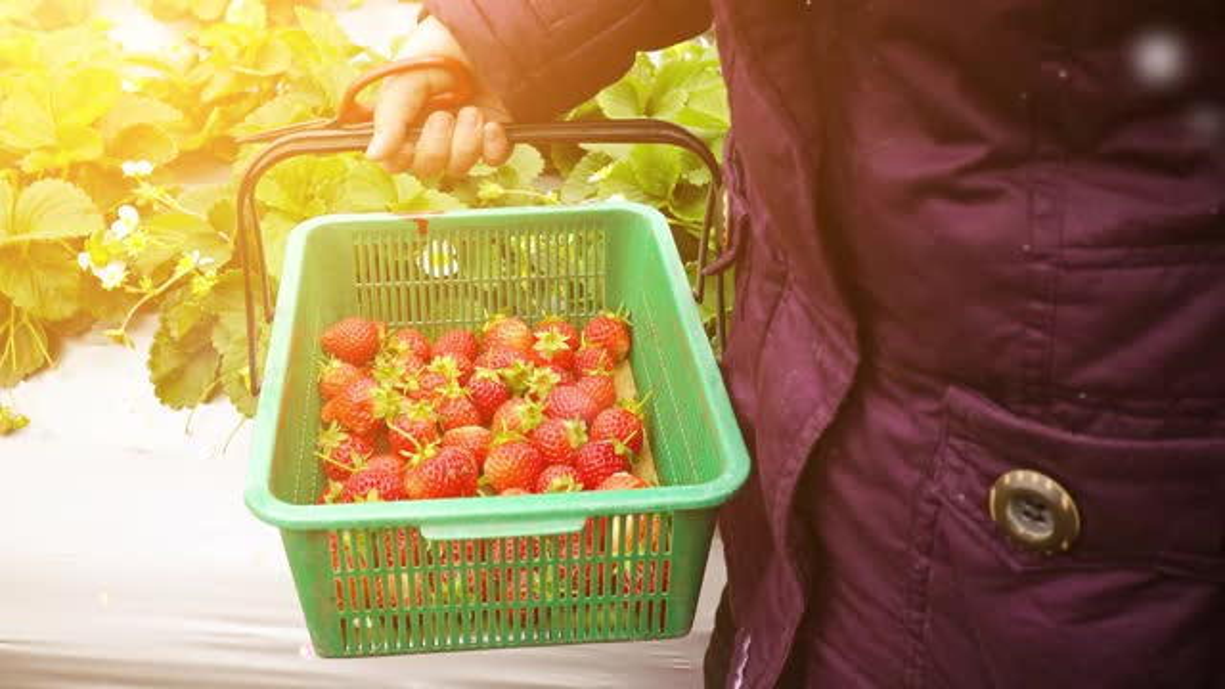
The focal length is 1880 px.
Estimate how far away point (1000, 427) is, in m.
0.754
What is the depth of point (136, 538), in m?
1.199
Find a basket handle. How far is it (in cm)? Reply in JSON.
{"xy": [515, 134], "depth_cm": 100.5}
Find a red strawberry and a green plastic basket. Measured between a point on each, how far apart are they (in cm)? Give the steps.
Red strawberry: at (443, 475), depth ~ 103.9 cm
Green plastic basket: at (496, 536), depth ~ 89.8 cm
Gap in the image plane ~ 4.3 cm
Depth gap = 103.9 - 89.8 = 14.1 cm
Total distance = sqrt(gap in the image plane**2 + depth gap**2) = sqrt(4.3**2 + 14.1**2) = 14.7 cm
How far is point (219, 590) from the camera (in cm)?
117.5
